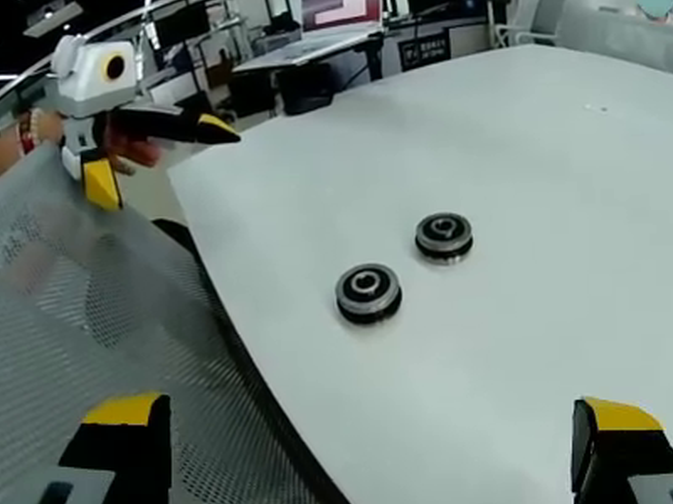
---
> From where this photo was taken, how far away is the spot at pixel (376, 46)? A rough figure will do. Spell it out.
Seventy-five centimetres
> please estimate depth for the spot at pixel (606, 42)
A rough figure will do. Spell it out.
One hundred fourteen centimetres
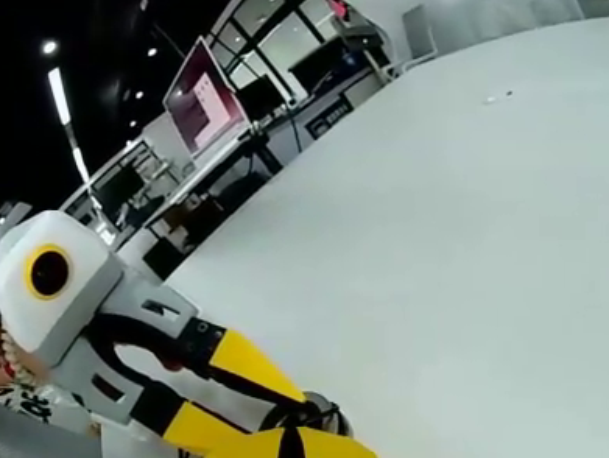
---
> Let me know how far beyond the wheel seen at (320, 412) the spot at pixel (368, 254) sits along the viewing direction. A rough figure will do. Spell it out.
Twelve centimetres
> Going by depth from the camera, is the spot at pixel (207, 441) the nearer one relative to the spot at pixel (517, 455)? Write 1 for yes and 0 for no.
0
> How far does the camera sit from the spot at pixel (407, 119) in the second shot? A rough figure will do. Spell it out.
Forty-eight centimetres
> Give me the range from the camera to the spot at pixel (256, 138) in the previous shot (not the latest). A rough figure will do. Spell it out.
Fifty-seven centimetres
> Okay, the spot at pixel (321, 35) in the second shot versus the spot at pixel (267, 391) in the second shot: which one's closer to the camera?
The spot at pixel (267, 391) in the second shot
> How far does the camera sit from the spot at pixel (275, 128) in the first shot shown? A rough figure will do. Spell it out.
Fifty-nine centimetres
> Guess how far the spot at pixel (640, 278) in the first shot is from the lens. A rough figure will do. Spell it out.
Nineteen centimetres
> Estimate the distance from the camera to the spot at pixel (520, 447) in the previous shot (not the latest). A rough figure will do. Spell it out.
Fourteen centimetres
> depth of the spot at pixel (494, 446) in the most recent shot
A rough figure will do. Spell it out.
Nine centimetres
